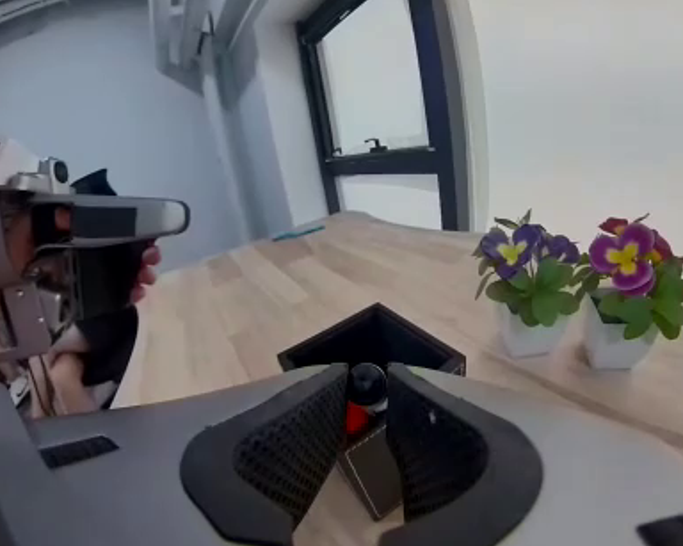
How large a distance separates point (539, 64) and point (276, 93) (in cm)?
130.5

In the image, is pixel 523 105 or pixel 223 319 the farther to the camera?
pixel 523 105

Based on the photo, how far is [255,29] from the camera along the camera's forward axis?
43.56 inches

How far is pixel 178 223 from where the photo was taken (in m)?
0.17

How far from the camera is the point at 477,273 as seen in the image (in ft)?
1.41

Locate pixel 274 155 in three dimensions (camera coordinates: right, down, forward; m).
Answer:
(-0.398, -0.671, 1.445)

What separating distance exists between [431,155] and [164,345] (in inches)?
38.24

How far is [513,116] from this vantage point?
25.12 inches

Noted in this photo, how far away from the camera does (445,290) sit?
41.0 cm

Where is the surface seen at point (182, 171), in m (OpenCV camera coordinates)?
(-1.311, -0.784, 1.928)

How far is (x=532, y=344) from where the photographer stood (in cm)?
23.8

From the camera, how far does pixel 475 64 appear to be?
0.65 m

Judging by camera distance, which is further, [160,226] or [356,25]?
[356,25]

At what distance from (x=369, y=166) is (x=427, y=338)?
1221 millimetres

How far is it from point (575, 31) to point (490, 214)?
0.65 m

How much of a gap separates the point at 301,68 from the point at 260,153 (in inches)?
24.21

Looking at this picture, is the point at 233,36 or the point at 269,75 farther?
the point at 233,36

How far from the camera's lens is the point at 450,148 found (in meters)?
0.78

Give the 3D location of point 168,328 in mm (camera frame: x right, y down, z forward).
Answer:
(-332, 112, 476)

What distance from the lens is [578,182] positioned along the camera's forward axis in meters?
0.56

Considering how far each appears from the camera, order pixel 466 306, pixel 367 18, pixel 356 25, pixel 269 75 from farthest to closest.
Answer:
1. pixel 269 75
2. pixel 356 25
3. pixel 367 18
4. pixel 466 306

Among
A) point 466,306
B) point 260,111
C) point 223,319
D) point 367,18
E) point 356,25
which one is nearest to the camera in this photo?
point 466,306

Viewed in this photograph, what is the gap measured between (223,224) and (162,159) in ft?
2.42
